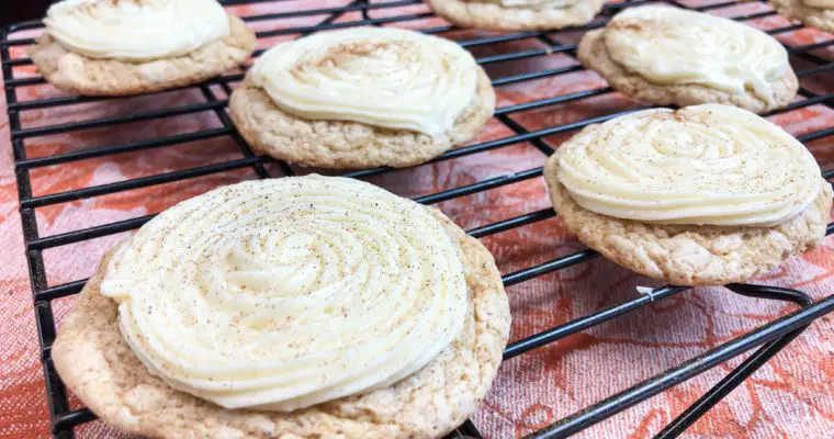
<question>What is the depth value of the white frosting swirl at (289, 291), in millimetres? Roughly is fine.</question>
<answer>Approx. 200 millimeters.</answer>
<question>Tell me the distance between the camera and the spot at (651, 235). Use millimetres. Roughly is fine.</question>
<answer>Approx. 231 millimeters.</answer>
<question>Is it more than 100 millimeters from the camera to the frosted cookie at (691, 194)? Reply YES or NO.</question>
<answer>YES.</answer>
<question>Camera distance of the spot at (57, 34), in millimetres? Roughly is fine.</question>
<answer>Approx. 300 millimeters.</answer>
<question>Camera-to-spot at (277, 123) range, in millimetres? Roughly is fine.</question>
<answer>Approx. 269 millimeters.</answer>
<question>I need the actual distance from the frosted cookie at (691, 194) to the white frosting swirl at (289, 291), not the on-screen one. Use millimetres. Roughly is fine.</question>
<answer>Approx. 91 millimeters.</answer>
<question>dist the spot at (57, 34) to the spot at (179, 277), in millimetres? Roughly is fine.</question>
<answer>Approx. 129 millimeters.</answer>
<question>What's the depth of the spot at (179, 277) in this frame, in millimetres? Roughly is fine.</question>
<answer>Approx. 204 millimeters.</answer>
